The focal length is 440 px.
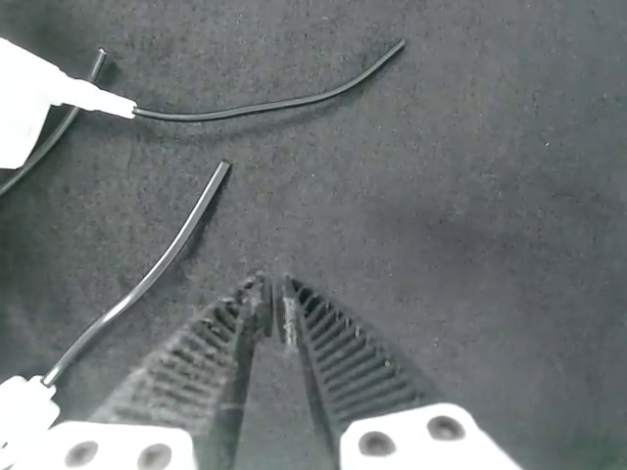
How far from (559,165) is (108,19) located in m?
0.215

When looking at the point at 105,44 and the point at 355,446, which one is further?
the point at 105,44

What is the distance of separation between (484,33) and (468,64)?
0.050 ft

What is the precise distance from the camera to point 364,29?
20.1 centimetres

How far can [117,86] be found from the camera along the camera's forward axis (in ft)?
0.651

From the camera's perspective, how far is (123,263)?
204 millimetres

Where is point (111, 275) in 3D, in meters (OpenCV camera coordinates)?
(-0.090, 0.022, 0.204)

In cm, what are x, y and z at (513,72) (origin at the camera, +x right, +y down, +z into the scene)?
(9.4, -7.1, 20.5)

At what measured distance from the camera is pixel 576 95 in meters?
0.207

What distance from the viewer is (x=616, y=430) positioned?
0.220m

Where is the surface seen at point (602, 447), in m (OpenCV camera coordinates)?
(0.147, 0.110, 0.221)

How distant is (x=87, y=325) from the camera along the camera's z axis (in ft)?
0.674

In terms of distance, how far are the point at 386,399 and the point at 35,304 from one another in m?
0.182

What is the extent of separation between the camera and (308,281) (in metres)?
0.208

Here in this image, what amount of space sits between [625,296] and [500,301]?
2.45 inches

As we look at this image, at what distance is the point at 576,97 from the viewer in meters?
0.207

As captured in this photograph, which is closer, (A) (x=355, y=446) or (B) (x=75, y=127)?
(A) (x=355, y=446)

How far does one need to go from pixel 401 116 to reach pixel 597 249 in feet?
0.374

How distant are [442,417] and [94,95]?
18.3cm

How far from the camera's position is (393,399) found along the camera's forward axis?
0.280 feet
